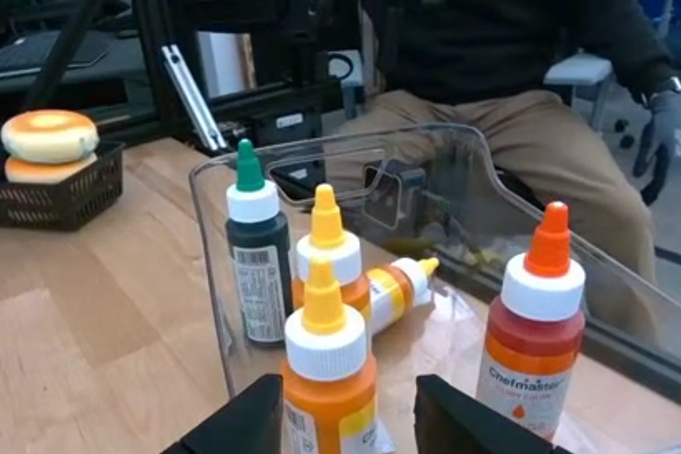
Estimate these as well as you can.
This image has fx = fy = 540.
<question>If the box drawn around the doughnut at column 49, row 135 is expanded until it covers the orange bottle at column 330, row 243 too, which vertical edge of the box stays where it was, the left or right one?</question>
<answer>left</answer>
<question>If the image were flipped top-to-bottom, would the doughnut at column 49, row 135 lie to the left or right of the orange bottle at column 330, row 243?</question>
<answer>left</answer>
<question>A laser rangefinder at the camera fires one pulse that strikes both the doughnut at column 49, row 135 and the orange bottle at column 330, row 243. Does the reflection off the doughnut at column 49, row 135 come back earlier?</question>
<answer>no</answer>
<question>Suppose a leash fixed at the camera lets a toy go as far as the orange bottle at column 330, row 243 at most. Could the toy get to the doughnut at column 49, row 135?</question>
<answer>no</answer>
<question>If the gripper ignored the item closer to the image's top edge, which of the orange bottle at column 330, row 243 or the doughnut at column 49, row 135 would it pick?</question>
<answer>the orange bottle</answer>
